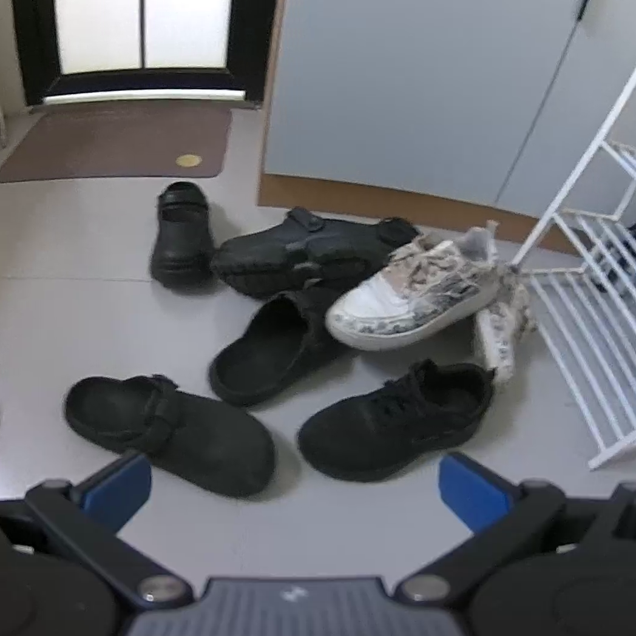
### If the image were rotated 90 degrees clockwise, would the white sneaker seen at [434, 284] be above or below the black slide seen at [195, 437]?
below

### Sweeping a sheet leftward across the whole view, which ends up covered first: the white sneaker seen at [434, 284] or the black slide?
the white sneaker

